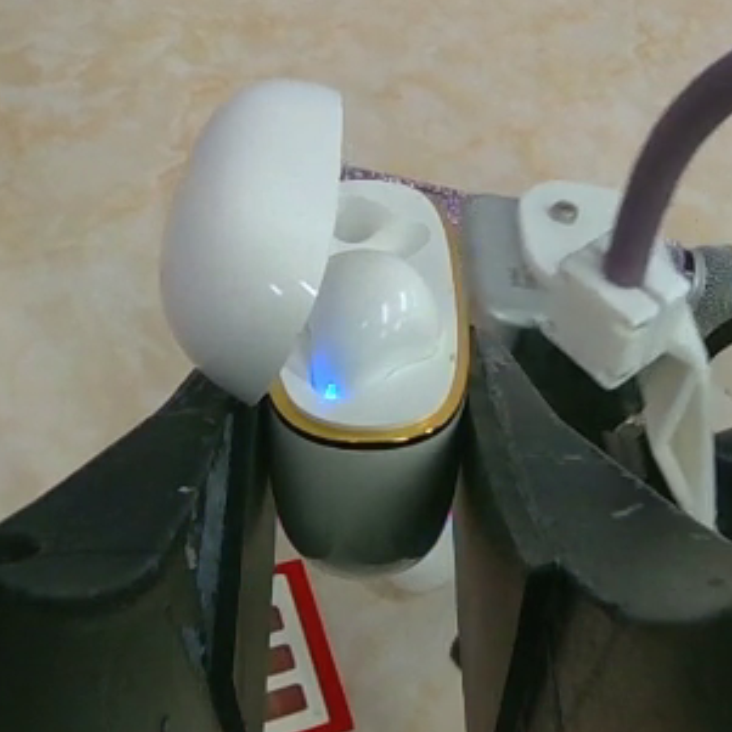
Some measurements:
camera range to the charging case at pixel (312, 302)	10.3 centimetres
